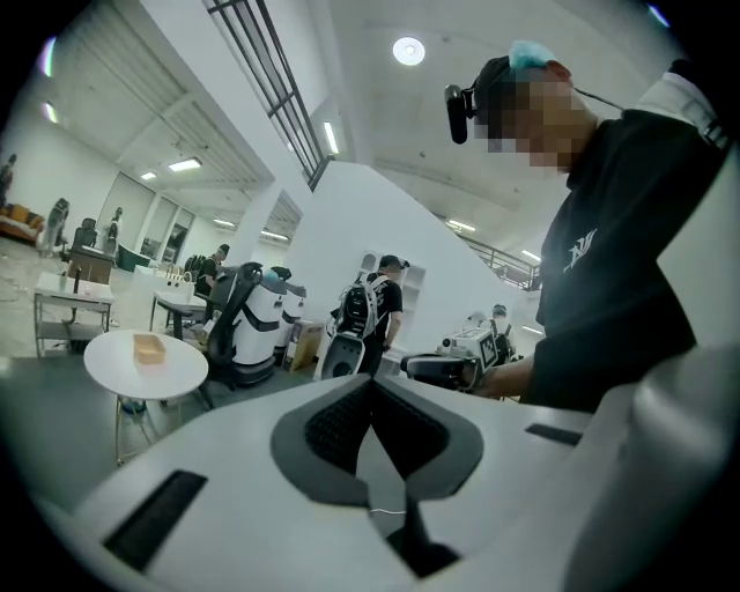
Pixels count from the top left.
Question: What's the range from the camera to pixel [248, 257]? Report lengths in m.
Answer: 2.030 m or so.

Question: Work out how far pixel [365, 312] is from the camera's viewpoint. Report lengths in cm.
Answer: The camera is 136.1 cm from pixel [365, 312].

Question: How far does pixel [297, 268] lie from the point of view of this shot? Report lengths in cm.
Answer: It's roughly 272.8 cm from the lens.

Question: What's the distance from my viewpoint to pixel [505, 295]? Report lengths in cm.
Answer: 253.6 cm from the camera.

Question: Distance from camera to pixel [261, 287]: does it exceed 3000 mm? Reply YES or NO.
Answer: NO

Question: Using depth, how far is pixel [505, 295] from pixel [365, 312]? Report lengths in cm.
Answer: Roughly 262.7 cm in a straight line.

